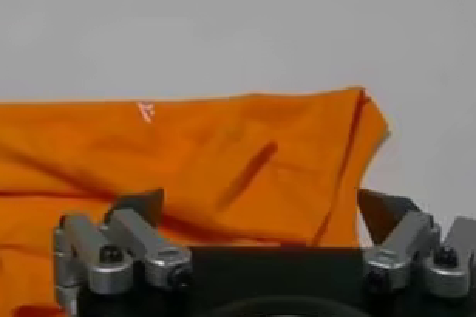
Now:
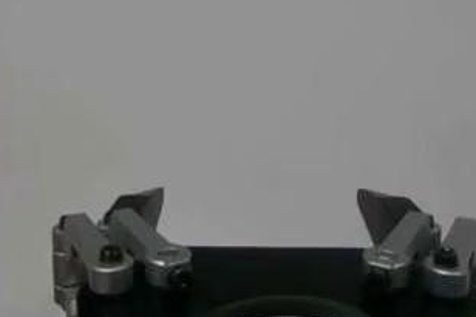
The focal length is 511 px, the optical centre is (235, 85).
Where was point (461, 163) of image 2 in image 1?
[416, 183]
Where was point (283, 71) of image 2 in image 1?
[254, 86]
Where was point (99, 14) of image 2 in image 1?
[81, 21]
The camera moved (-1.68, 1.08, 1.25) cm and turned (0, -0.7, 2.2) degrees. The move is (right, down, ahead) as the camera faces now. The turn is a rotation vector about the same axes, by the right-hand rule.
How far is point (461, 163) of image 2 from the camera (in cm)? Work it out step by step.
In image 1: (416, 183)
Lens distortion: small
With the camera's turn undone = (416, 183) rotated by (0, 0.7, -2.2) degrees = (427, 176)
Parallax in x = 427 − 461 = -34 px
Pixels from centre = 427 − 235 = 192 px
Depth = (focal length × move right − pixels from centre × move ahead) / parallax = (511 × (-1.68) − 192 × 1.25) / (-34) = (-858.48 − 240) / (-34) = -1098.48 / (-34) = 32.3 cm
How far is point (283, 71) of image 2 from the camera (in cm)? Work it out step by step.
In image 1: (254, 86)
Lens distortion: small
With the camera's turn undone = (254, 86) rotated by (0, 0.7, -2.2) degrees = (260, 85)
Parallax in x = 260 − 283 = -23 px
Pixels from centre = 260 − 235 = 25 px
Depth = (focal length × move right − pixels from centre × move ahead) / parallax = (511 × (-1.68) − 25 × 1.25) / (-23) = (-858.48 − 31.25) / (-23) = -889.73 / (-23) = 38.7 cm
